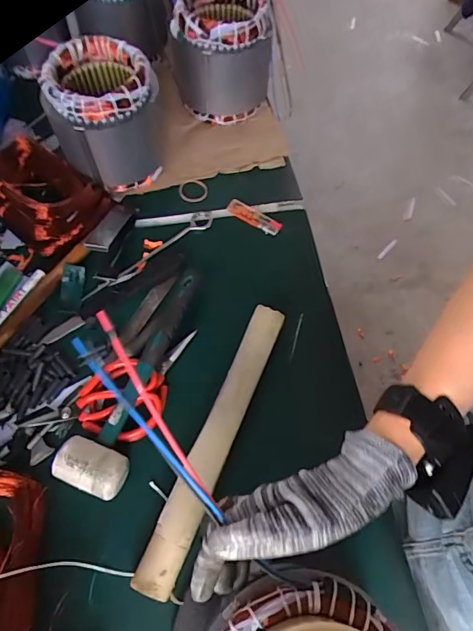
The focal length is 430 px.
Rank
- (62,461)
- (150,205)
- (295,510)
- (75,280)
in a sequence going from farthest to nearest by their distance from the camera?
(150,205)
(75,280)
(62,461)
(295,510)

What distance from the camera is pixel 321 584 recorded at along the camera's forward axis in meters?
0.299

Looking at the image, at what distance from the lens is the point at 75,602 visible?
428 mm

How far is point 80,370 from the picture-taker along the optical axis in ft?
1.811

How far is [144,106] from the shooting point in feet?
1.878

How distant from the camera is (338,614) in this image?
0.939ft

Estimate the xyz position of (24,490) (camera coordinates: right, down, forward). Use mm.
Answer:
(-229, 189, 468)

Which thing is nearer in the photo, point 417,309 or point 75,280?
point 75,280

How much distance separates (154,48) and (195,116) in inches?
6.01

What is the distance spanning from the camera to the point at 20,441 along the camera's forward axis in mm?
502

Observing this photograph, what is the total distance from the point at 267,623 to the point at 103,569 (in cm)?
23.1

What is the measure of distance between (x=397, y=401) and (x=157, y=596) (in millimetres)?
309

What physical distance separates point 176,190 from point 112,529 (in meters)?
0.471

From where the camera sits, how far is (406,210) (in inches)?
61.55

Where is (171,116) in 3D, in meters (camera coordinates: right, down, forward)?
(-0.107, -0.326, 0.710)

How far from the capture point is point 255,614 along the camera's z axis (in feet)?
0.955

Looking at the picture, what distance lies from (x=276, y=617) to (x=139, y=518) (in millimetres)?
228

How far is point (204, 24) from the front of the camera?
60.3 centimetres

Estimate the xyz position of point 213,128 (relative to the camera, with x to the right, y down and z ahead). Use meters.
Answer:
(-0.037, -0.310, 0.721)

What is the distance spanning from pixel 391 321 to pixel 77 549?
4.135 feet

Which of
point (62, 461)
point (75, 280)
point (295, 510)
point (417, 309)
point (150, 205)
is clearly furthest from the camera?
point (417, 309)

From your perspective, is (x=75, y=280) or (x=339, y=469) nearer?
(x=339, y=469)

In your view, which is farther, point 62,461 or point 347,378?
point 347,378
